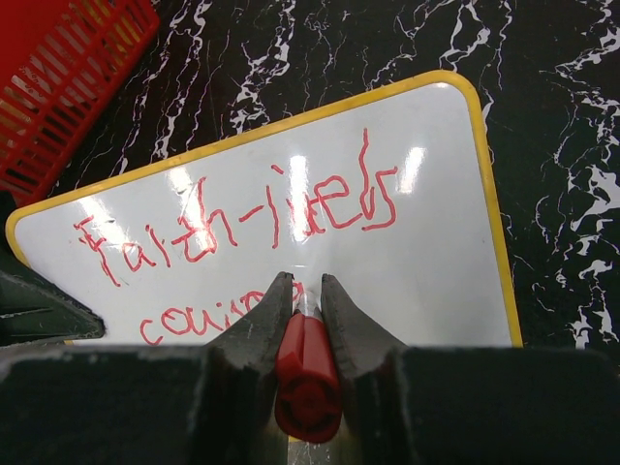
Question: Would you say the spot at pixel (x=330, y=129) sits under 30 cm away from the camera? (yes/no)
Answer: yes

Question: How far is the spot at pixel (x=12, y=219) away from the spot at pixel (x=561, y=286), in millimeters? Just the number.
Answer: 383

